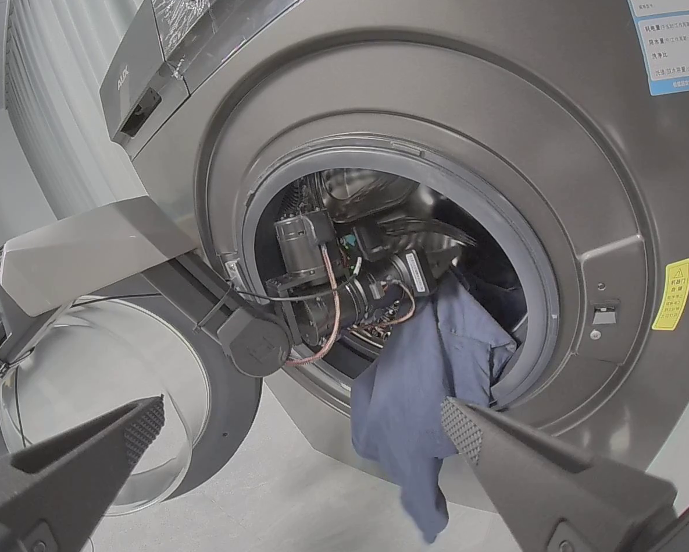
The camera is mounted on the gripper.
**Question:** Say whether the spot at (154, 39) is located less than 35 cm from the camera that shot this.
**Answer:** Yep

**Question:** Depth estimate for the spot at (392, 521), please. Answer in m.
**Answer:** 0.490 m, roughly.

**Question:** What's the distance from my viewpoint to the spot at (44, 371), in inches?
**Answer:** About 10.1 in from the camera.

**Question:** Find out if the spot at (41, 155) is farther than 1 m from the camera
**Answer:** Yep

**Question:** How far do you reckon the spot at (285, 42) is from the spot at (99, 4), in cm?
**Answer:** Roughly 146.0 cm in a straight line.

